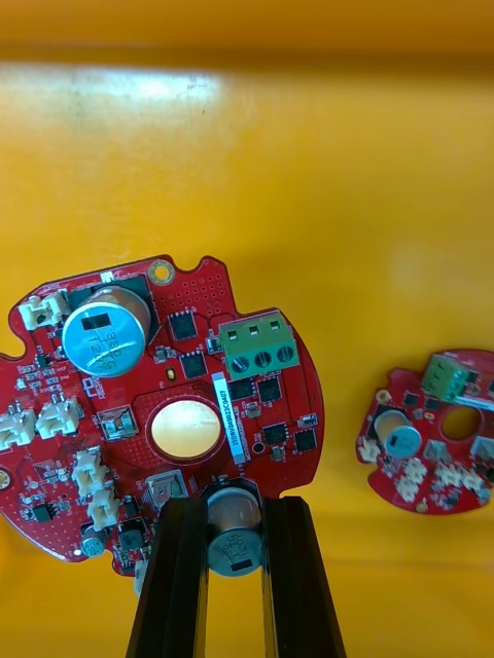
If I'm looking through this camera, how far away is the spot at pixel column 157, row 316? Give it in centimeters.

Approximately 10.6 cm.

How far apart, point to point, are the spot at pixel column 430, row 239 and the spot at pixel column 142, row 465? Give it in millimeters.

Approximately 135 mm.

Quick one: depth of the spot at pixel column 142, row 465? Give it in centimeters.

Approximately 11.7 cm.

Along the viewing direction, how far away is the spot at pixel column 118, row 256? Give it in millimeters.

Approximately 166 mm.

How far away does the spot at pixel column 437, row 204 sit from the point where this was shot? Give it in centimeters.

Approximately 15.4 cm.

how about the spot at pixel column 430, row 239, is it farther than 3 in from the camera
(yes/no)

Yes.

